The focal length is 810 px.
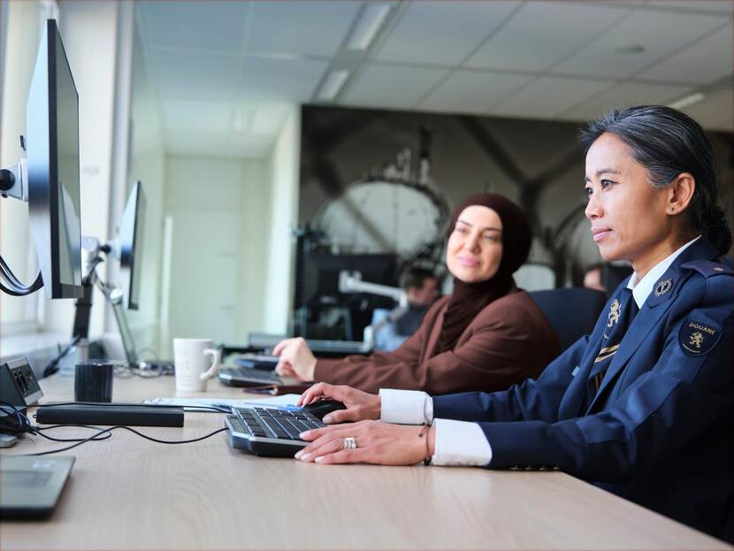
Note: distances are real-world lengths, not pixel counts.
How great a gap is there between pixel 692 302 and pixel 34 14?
318 centimetres

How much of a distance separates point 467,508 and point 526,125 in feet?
21.4

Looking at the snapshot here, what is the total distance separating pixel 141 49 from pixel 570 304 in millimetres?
3793

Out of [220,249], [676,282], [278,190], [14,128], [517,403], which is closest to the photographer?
[676,282]

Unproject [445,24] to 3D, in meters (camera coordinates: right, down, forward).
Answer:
(0.45, -1.45, 4.70)

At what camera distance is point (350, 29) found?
4.86 meters

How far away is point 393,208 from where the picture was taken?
6871mm

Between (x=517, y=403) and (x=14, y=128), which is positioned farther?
(x=14, y=128)

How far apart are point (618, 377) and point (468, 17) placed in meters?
3.74

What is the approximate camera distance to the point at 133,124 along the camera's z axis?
14.4ft

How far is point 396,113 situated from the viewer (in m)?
6.82

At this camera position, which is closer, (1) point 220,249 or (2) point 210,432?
(2) point 210,432

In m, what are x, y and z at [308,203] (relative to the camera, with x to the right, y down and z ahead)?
(-0.49, -0.59, 6.73)

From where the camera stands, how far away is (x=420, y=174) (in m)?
6.88

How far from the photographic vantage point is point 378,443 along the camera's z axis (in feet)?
3.30

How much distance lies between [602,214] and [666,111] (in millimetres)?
192

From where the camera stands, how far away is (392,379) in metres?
1.93

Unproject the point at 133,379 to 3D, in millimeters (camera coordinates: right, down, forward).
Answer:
(-615, 276, 2145)

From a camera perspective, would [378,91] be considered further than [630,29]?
Yes

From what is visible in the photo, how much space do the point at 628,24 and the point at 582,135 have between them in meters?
3.55

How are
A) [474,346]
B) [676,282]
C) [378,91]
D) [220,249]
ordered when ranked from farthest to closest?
[220,249] → [378,91] → [474,346] → [676,282]

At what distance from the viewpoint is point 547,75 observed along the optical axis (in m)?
5.68

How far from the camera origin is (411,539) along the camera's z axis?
0.68 m
